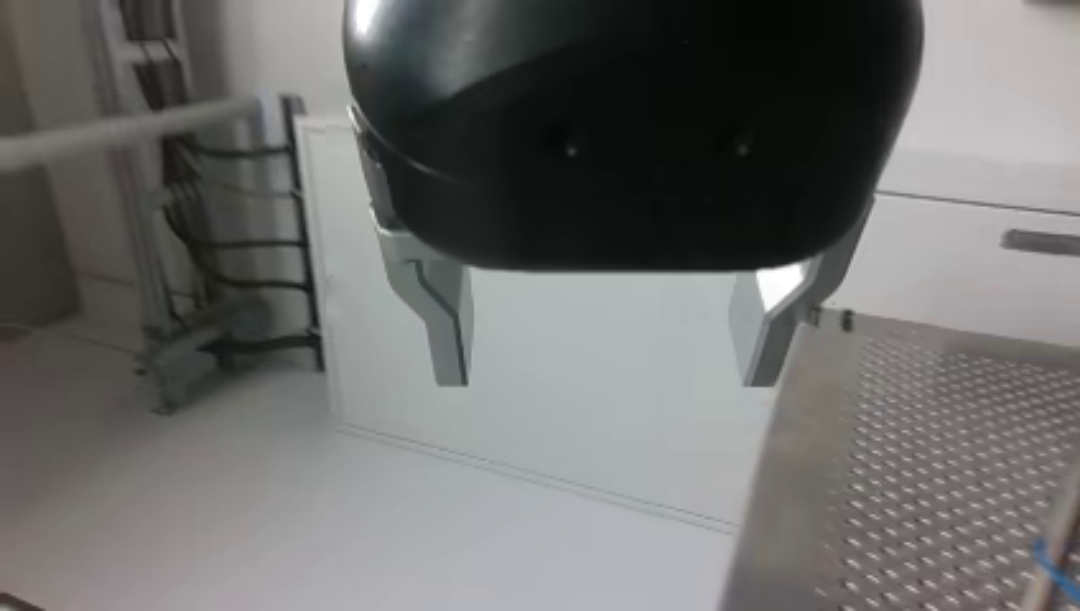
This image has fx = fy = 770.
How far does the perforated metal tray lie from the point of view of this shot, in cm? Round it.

54 centimeters

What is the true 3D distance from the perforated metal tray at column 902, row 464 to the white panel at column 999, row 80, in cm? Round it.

85 centimeters

